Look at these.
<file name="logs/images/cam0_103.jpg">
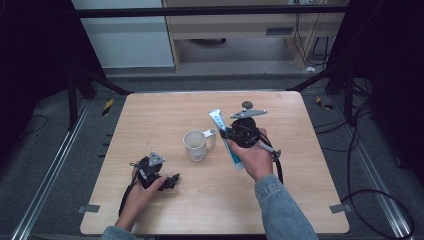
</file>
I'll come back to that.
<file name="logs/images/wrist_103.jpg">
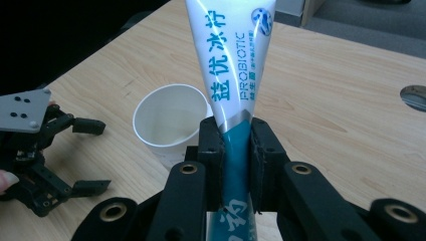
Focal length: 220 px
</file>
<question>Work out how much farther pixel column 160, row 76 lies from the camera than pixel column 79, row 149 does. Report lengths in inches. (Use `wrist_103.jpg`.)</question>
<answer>2.6</answer>
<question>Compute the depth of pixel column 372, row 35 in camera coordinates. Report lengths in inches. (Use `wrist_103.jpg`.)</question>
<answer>49.6</answer>
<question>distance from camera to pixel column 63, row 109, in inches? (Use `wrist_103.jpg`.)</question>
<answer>14.7</answer>
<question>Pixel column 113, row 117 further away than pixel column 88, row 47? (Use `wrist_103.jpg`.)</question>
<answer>no</answer>
